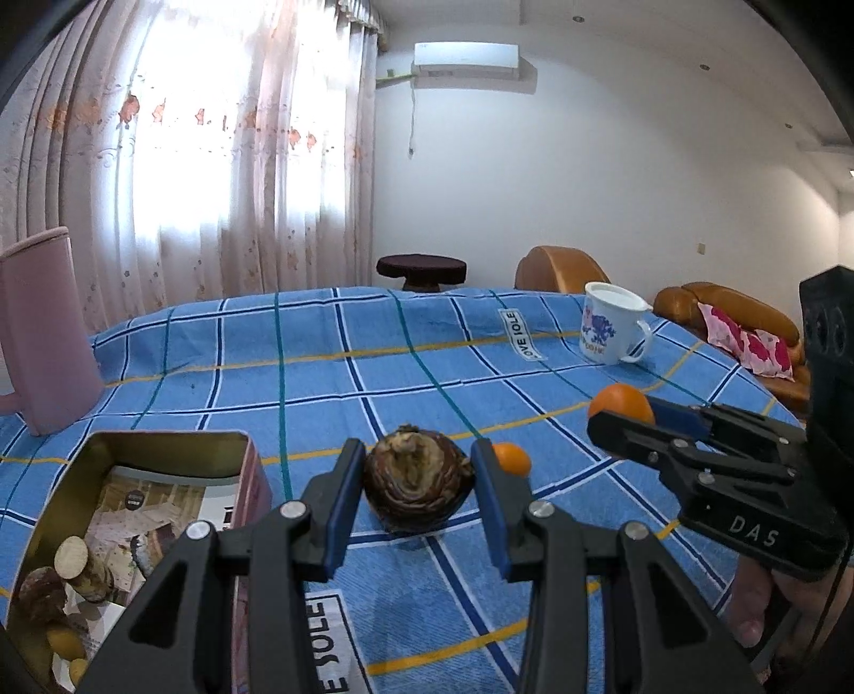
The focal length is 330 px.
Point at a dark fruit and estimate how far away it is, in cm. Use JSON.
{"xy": [419, 475], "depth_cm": 10.2}
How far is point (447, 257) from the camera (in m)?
2.417
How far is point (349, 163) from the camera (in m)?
1.841
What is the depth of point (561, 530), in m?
0.066
